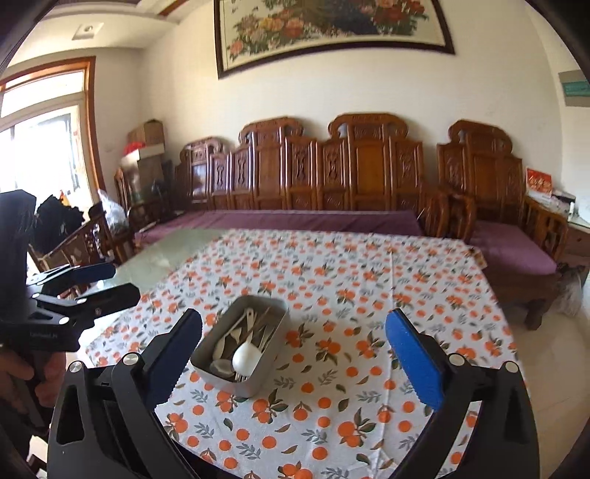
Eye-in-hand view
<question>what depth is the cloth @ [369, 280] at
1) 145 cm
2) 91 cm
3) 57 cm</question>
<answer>3) 57 cm</answer>
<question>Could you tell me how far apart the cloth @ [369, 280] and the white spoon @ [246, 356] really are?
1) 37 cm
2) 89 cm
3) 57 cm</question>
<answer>1) 37 cm</answer>
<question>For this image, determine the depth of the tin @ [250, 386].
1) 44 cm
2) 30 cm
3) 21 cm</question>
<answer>2) 30 cm</answer>
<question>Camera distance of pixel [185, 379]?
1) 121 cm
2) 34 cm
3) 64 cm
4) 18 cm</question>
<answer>2) 34 cm</answer>
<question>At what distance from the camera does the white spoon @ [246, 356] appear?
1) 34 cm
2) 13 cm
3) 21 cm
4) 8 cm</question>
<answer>1) 34 cm</answer>
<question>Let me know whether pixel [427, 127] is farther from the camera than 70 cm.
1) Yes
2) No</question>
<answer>1) Yes</answer>
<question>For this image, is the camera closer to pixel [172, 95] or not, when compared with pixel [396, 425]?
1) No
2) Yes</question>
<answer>1) No</answer>
